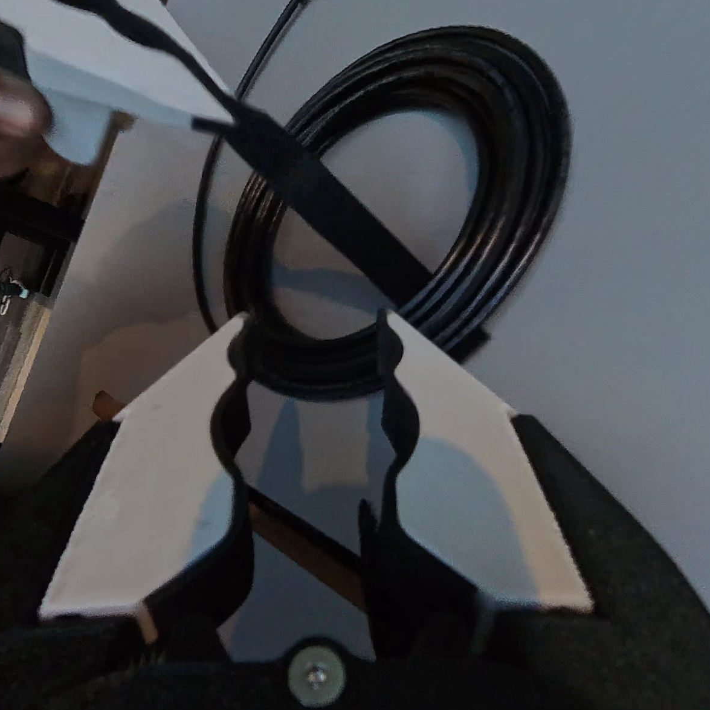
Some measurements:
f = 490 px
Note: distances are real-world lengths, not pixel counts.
* **distance from the spot at pixel (124, 37) to the spot at pixel (689, 35):** 21.0 centimeters
* **the spot at pixel (592, 167) observed depth:** 20.5 centimeters
* **depth excess of the spot at pixel (536, 173) over the spot at pixel (124, 37):** 4.1 centimeters
* **the spot at pixel (35, 451)/the spot at pixel (365, 636) farther from lens:** the spot at pixel (35, 451)
